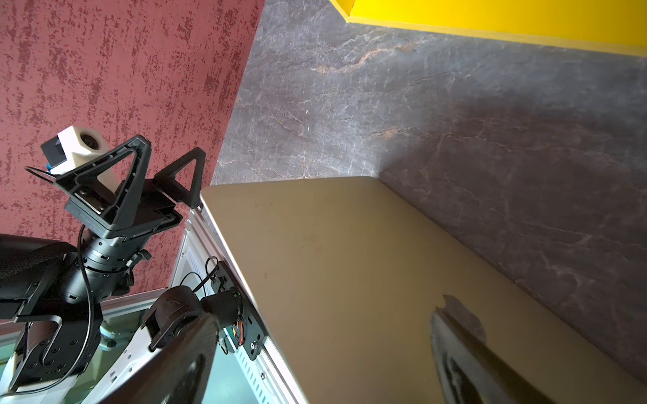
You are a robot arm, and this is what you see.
What's the depth of the surface at (578, 291) in this frame? (in centimeters)
18.4
What's the depth of the surface at (165, 201) in this frame? (in centimeters)
31.2
What's the depth of the surface at (136, 18) in this frame? (in centimeters)
40.9
What's the depth of the surface at (71, 63) in this frame? (in centimeters)
38.2
What's the depth of the surface at (252, 30) in this frame? (in centimeters)
55.0
What's the depth of the surface at (363, 26) in this frame? (in centimeters)
32.3
How distant is the surface at (578, 291) from the surface at (136, 18)? (in centimeters)
69.6
Could you tell me how far apart the surface at (165, 201) and the surface at (252, 30) really are? (in centimeters)
45.5
